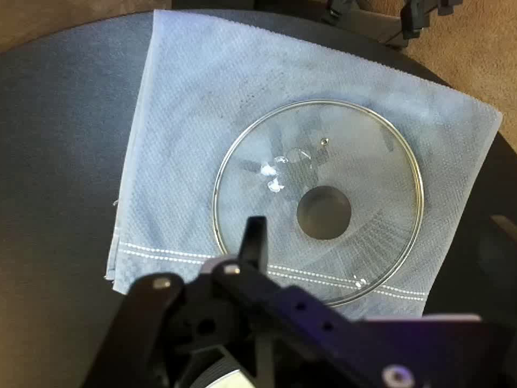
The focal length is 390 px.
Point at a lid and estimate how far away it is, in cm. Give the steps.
Location: (319, 170)
Opposite edges: (228, 151), (415, 237)
Span in pixels = √((415 − 228)² + (237 − 151)²) = 206 px
True span ≈ 26.4 cm
Distance = focal length × true span / span in pixels = 390 × 26.4 / 206 = 50.0 cm
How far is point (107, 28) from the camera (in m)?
0.44
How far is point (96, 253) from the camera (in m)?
0.48
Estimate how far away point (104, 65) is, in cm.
44.5
